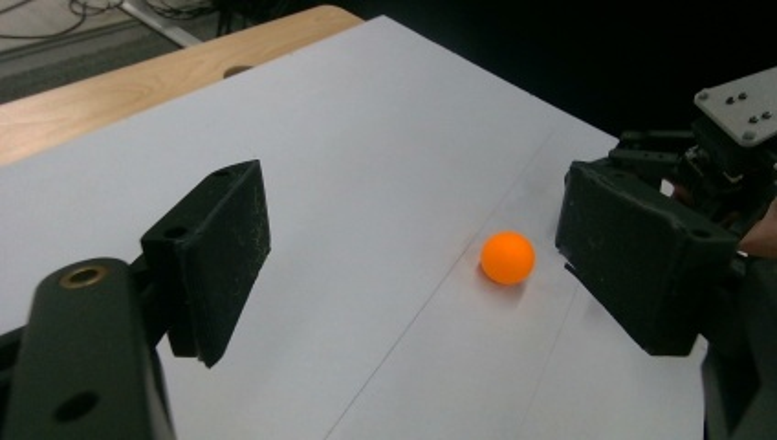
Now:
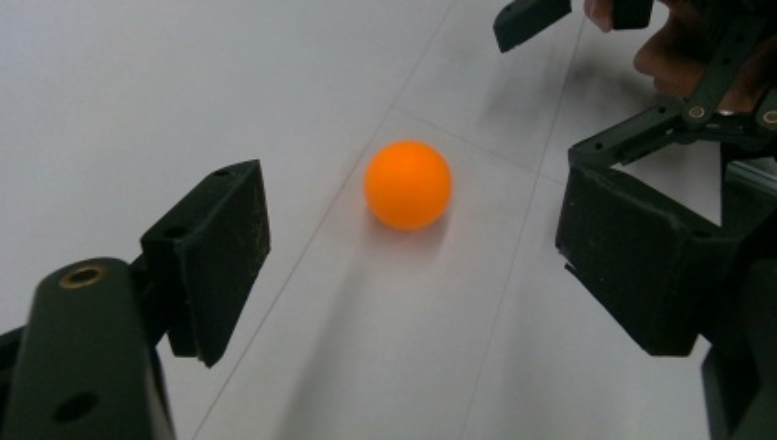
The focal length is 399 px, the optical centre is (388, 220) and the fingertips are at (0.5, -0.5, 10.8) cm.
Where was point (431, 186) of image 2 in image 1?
[523, 259]
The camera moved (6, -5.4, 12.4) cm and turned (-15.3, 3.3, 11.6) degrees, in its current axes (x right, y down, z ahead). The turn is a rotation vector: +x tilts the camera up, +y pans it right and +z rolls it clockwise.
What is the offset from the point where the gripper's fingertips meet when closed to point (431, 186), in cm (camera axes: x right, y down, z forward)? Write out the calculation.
Match in image 1: (523, 259)
Lens distortion: small
With the camera's turn undone = (523, 259) rotated by (15.3, -3.3, -11.6) degrees = (494, 127)
Shift in x = 494 - 431 = 63 px
Pixels from centre = 494 - 388 = 106 px
Depth = (focal length * move right - pixels from centre * move ahead) / shift = (399 * 6 - 106 * 12.4) / 63 = (2394 - 1314.4) / 63 = 1079.6 / 63 = 17.1 cm
Right of the camera = (x - centre x) * depth / focal length = (431 - 388) * 17.1 / 399 = 1.8 cm
Down from the camera = (y - centre y) * depth / focal length = (186 - 220) * 17.1 / 399 = -1.5 cm
Offset = (right, down, depth) - fingertips = (1.8, -1.5, 17.1) - (0.5, -0.5, 10.8) = (1.3, -1.0, 6.3) cm
Between the fingers? no
